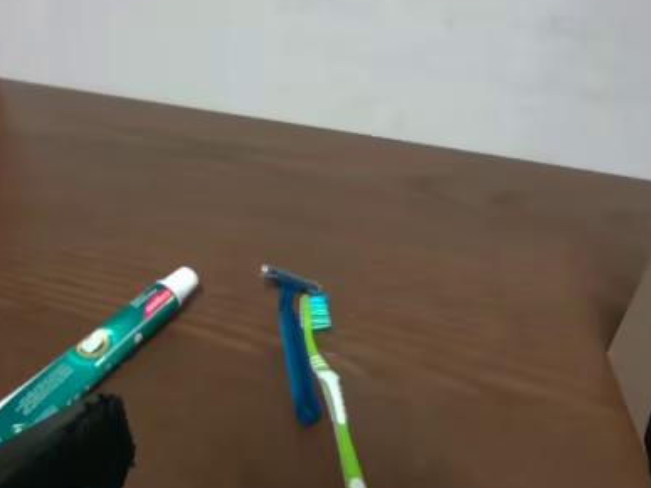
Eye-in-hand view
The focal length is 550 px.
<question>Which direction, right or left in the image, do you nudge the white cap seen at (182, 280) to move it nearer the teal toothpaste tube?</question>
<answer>left</answer>
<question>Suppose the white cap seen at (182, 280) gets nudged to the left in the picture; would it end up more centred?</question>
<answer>no</answer>
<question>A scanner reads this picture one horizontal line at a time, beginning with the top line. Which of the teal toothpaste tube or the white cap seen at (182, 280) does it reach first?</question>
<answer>the white cap</answer>
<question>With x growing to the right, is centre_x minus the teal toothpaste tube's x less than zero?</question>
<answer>no</answer>
